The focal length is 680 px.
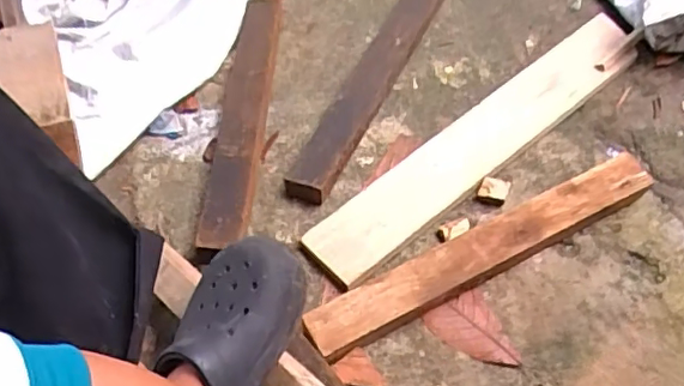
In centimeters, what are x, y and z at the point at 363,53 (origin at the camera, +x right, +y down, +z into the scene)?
(3.5, -22.7, 114.7)

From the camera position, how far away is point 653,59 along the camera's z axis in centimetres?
111.0

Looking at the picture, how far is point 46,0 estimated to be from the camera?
3.779 ft

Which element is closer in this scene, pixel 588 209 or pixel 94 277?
pixel 94 277

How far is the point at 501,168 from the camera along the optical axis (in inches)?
38.84

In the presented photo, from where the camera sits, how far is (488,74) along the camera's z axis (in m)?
1.125

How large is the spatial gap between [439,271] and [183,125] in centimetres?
47.6

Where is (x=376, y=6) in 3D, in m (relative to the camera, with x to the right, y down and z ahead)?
(0.059, -0.320, 1.217)

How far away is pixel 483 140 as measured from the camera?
3.306ft

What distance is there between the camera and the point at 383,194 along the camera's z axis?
0.948m

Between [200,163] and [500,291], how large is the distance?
0.472 meters

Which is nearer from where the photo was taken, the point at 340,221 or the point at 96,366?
the point at 96,366

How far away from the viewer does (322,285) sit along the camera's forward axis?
88.8 centimetres

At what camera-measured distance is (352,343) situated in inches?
31.64

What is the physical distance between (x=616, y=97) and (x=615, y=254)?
0.928 feet

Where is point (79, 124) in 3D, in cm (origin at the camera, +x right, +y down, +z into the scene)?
(-41.4, -10.6, 107.8)

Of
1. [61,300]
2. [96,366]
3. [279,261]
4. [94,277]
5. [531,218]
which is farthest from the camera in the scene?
[531,218]

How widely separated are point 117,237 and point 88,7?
77.0 centimetres

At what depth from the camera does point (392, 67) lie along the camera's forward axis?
1.111 meters

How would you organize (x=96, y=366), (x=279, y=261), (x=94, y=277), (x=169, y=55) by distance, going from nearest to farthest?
(x=96, y=366) → (x=94, y=277) → (x=279, y=261) → (x=169, y=55)

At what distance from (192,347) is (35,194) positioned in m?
0.254

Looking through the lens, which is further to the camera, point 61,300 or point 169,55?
point 169,55

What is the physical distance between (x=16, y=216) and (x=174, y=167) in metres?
0.627
